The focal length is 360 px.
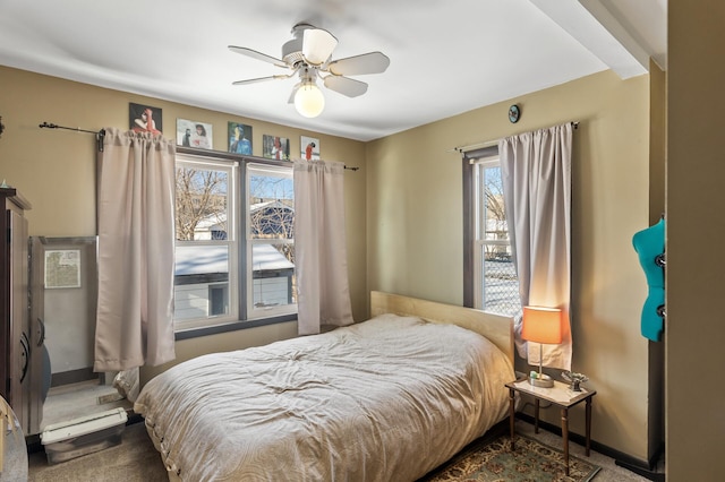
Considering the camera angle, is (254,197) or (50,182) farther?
(254,197)

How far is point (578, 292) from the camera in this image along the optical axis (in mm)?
2652

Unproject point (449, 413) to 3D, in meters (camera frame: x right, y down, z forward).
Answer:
(0.53, 1.06, 2.21)

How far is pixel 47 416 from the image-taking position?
254cm

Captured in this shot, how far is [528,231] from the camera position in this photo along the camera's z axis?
9.28 feet

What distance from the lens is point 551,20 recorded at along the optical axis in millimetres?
1950

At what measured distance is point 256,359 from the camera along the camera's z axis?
8.76ft

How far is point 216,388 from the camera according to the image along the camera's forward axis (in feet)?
6.94

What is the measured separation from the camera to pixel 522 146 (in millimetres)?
2861

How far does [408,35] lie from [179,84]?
1.76 meters

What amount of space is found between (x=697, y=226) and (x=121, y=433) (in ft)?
10.9

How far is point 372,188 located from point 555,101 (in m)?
2.16

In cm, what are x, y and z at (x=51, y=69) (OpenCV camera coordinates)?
(-214, -118, 249)

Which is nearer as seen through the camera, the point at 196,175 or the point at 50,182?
the point at 50,182

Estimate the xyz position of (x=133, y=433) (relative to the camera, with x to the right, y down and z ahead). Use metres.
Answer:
(-1.72, 1.45, 2.72)

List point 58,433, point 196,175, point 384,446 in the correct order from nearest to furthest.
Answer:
1. point 384,446
2. point 58,433
3. point 196,175

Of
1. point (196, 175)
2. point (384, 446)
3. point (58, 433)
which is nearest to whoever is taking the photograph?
point (384, 446)

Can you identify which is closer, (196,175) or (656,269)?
(656,269)

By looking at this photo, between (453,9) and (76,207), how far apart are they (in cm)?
286

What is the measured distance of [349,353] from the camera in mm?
2838

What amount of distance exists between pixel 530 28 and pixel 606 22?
1.21ft

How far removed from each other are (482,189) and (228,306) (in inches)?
104

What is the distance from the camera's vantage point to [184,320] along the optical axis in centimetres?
326
